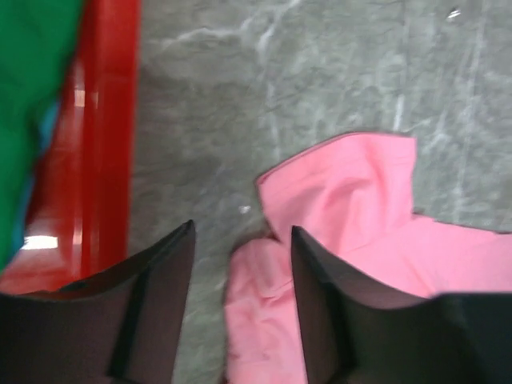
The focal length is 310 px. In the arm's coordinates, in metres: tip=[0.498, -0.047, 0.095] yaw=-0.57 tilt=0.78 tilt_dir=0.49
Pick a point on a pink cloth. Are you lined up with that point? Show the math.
Pink cloth: at (344, 190)
Spot straight below the gripper: (198, 196)
Error right in the picture ≈ 0.128 m
Error up in the picture ≈ -0.006 m
Picture right, in the arm's axes = (cos(yaw), sin(yaw)) = (cos(-0.57), sin(-0.57)) = (0.842, -0.540)
Picture up, in the arm's axes = (-sin(yaw), cos(yaw)) = (0.540, 0.842)
Move = error right × picture right + error up × picture up = 0.128 × (0.842, -0.540) + (-0.006) × (0.540, 0.842) = (0.105, -0.074) m
Target = tip + move = (0.498, -0.047) + (0.105, -0.074) = (0.603, -0.121) m
Length of the move = √(0.105² + (-0.074)²) = 0.128 m
Lined up (within 0.02 m)? 0.128 ≥ 0.02, so no
